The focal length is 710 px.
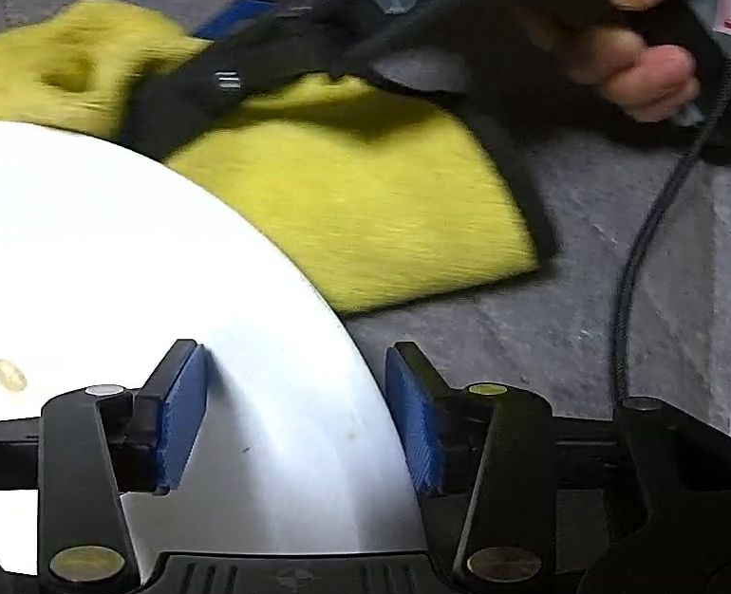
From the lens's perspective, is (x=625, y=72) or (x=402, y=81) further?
(x=402, y=81)

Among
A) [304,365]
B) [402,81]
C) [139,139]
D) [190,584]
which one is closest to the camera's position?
[190,584]

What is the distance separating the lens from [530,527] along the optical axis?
0.242 ft

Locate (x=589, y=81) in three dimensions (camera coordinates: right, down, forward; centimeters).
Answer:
(7.2, -6.6, 21.0)

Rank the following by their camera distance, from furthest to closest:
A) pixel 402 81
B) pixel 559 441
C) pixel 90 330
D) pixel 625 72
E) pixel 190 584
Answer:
pixel 402 81, pixel 625 72, pixel 90 330, pixel 559 441, pixel 190 584

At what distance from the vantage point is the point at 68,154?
0.154 m

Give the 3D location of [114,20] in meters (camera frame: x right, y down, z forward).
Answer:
(-0.074, -0.081, 0.188)

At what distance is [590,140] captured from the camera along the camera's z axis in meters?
0.250

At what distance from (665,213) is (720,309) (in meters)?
0.040

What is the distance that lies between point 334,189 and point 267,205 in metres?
0.018

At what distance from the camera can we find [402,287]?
7.71 inches

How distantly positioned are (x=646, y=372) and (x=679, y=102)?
90 millimetres

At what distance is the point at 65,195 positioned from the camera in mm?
158

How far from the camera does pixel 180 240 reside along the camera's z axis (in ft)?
0.498

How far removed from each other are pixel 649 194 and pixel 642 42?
0.198 feet

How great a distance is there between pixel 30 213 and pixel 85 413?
86 mm

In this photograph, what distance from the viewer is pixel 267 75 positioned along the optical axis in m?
0.163

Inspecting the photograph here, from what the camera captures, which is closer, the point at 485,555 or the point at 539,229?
the point at 485,555

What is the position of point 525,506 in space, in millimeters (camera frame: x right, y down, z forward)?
(18, 24, 77)

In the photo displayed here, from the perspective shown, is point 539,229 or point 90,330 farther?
point 539,229

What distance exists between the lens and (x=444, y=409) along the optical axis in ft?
0.363

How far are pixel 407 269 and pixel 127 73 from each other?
0.093 metres

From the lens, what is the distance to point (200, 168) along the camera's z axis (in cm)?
18.4
